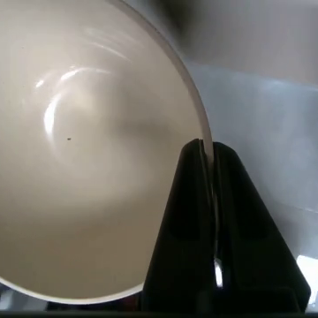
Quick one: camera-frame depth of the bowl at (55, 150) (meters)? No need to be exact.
0.20 meters
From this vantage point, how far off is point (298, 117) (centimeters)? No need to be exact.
62 centimeters
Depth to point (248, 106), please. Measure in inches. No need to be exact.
26 inches
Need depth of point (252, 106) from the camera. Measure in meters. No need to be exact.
0.65 meters
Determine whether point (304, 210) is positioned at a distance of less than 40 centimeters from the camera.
nope
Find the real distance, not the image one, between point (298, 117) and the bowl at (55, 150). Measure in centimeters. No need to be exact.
57 centimeters
